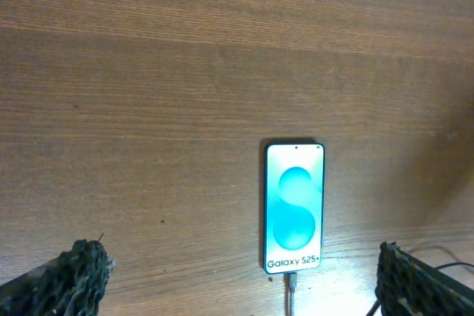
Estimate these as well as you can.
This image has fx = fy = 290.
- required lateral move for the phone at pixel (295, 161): right
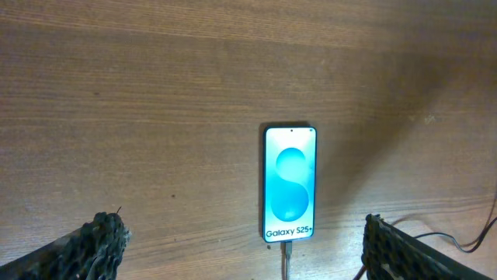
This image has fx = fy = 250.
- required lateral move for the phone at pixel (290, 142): right
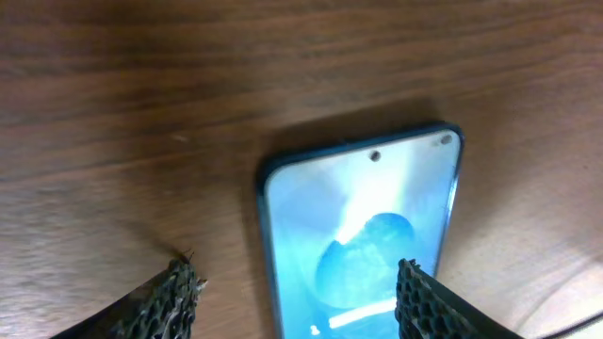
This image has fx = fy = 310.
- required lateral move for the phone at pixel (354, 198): right
